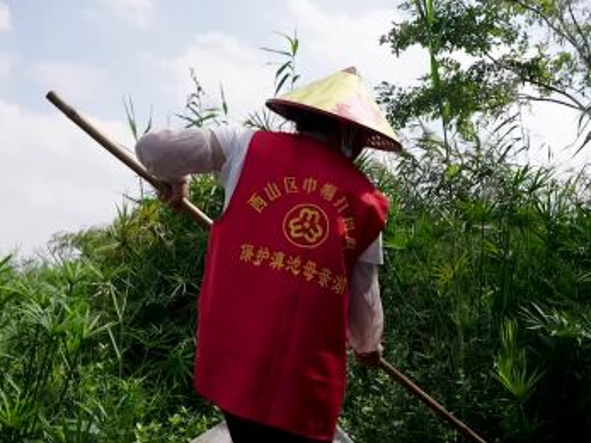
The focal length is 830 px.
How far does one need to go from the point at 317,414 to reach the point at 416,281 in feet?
7.71

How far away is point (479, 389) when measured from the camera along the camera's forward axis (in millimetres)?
3598

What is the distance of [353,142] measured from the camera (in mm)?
2225

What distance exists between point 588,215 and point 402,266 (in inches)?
48.8

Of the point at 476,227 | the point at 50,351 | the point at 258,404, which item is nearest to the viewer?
the point at 258,404

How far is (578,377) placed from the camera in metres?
2.90

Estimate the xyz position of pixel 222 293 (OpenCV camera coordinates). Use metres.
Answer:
(-0.18, 0.18, 2.10)

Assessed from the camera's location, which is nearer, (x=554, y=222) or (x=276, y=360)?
(x=276, y=360)

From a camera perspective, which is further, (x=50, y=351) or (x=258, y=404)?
(x=50, y=351)

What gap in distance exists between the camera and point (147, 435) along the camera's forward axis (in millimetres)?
3907

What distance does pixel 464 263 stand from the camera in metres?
3.78

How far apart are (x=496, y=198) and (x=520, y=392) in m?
1.23

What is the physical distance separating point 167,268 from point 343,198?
281cm

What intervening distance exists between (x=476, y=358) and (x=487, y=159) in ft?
3.20

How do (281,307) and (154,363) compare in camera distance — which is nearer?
(281,307)

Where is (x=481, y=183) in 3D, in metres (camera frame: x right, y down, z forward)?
(0.90, -0.19, 4.00)

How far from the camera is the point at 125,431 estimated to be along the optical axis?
12.0ft

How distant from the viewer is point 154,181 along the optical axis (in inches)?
93.6

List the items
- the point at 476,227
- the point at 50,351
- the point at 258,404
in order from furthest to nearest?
1. the point at 476,227
2. the point at 50,351
3. the point at 258,404

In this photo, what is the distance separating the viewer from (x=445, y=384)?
3.79m

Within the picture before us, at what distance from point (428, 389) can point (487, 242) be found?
752 millimetres

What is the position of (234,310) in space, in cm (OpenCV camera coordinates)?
(-15, 22, 207)

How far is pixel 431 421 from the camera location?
3.76 metres
